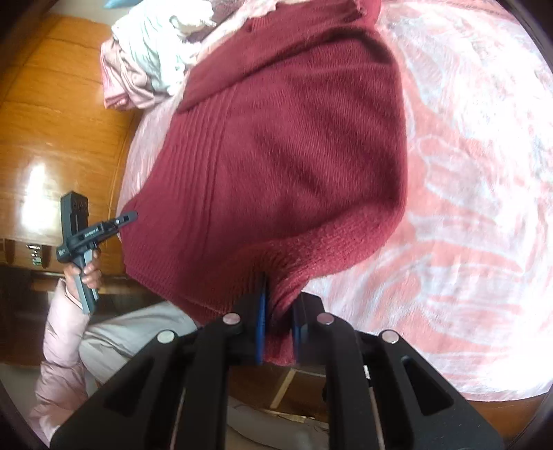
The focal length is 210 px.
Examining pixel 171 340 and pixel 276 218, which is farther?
pixel 276 218

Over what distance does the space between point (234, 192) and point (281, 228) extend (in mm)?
89

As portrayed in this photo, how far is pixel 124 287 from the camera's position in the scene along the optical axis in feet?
9.745

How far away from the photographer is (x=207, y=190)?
0.961 ft

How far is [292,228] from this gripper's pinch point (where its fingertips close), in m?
0.079

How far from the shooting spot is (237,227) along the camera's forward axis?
24.6 cm

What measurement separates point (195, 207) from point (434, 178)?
306 millimetres

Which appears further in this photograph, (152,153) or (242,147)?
(152,153)

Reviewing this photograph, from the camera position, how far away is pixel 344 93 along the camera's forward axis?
181 millimetres

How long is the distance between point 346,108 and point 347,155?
0.174 feet

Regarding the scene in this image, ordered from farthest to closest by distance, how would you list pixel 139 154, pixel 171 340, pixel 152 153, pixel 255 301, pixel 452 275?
pixel 139 154, pixel 152 153, pixel 452 275, pixel 255 301, pixel 171 340

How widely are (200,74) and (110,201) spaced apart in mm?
1762

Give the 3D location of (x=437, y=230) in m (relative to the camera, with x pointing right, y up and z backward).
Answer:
(0.127, -0.002, -0.134)

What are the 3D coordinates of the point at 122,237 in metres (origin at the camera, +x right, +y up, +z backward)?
(-0.284, -0.019, -0.313)

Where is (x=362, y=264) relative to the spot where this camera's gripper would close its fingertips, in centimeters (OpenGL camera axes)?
(7.1, 0.5, -3.9)

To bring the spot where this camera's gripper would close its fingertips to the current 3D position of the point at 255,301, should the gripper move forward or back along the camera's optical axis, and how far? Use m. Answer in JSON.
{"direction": "back", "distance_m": 0.037}

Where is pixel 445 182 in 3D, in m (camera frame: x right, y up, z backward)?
(0.138, 0.036, -0.132)

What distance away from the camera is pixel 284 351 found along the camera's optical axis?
9.8cm

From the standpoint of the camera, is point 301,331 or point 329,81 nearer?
point 301,331

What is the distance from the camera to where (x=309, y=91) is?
21.0 cm

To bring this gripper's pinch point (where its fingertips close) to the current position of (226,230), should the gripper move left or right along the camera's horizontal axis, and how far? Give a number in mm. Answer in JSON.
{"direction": "left", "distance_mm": 64}

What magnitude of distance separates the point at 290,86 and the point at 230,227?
0.196m

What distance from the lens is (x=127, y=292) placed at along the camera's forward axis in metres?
3.067

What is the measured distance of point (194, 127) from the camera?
1.167 feet

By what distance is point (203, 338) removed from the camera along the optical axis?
2.59 inches

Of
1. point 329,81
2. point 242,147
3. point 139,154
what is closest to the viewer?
point 329,81

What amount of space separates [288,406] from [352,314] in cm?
63.8
